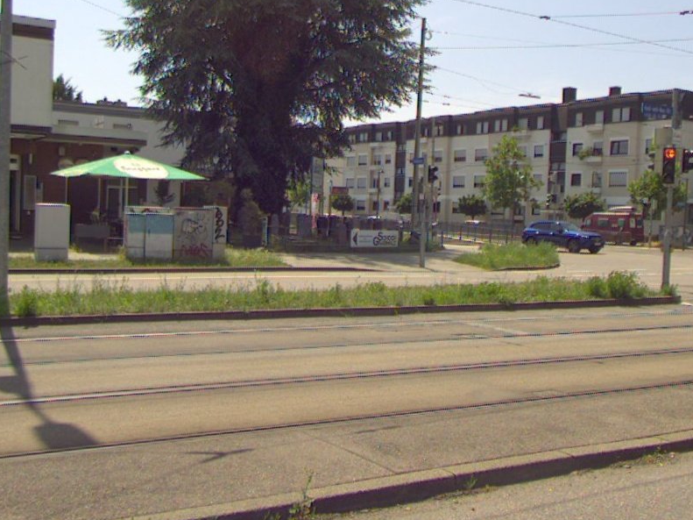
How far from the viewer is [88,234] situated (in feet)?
94.4

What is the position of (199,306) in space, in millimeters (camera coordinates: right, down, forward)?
(-2005, 599, 11578)

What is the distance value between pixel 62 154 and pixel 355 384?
2555 centimetres

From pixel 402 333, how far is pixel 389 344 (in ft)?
3.61

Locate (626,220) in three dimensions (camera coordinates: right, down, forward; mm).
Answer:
(21548, -2953, 68063)

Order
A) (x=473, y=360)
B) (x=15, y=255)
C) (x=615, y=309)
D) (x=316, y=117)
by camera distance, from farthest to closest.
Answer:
1. (x=316, y=117)
2. (x=15, y=255)
3. (x=615, y=309)
4. (x=473, y=360)

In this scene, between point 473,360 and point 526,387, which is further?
point 473,360

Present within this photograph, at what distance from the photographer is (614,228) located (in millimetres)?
68381

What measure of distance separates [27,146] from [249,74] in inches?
494

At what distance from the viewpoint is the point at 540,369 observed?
28.4ft

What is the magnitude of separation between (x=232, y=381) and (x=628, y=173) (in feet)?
210

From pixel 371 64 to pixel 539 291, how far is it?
857 inches

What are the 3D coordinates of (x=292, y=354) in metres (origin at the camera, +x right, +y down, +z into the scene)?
(-0.57, 0.93, 8.85)

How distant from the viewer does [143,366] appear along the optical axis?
25.7 feet

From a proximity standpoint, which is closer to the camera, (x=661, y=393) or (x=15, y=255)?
(x=661, y=393)

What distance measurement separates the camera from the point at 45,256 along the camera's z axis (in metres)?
21.1

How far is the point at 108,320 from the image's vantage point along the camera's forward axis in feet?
34.6

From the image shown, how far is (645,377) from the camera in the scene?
853 cm

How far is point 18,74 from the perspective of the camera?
26.5m

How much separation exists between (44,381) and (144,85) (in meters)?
36.4

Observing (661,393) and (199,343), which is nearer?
(661,393)

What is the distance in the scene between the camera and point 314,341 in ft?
32.1

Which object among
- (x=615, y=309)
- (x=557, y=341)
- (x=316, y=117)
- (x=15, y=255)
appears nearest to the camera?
(x=557, y=341)
